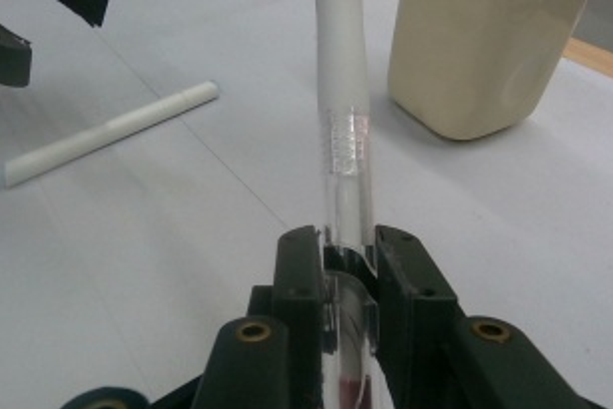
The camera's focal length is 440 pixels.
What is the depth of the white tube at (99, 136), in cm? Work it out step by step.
Physical size ≈ 13.9 cm
Edge pixels: (2, 176), (218, 89)
Size in the image = √((218 - 2)² + (176 - 89)²) = 233 px
Depth = focal length × physical size / size in the image = 440 × 13.9 / 233 = 26.2 cm
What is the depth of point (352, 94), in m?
0.106
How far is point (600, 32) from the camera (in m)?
1.402
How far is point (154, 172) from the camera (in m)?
0.246
